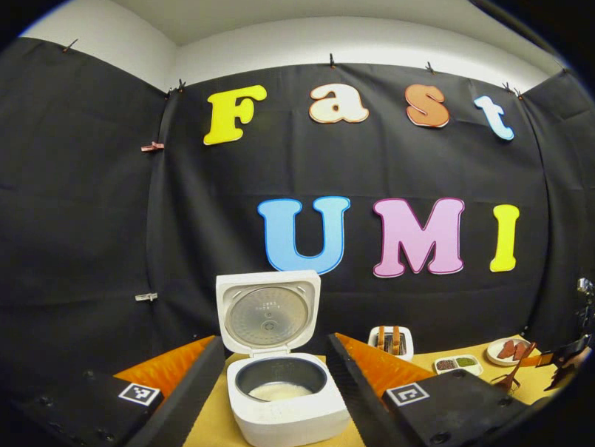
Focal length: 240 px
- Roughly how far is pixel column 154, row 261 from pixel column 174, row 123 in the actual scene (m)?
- 0.725 metres
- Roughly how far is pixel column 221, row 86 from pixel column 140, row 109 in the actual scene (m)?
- 0.398 metres
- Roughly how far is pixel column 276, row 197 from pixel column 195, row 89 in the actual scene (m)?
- 0.776 metres
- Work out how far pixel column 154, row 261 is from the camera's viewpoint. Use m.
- 0.832 metres
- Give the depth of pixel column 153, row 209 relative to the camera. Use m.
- 0.860 metres
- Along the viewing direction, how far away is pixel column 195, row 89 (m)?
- 0.908 metres
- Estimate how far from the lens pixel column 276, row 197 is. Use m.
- 0.825 metres
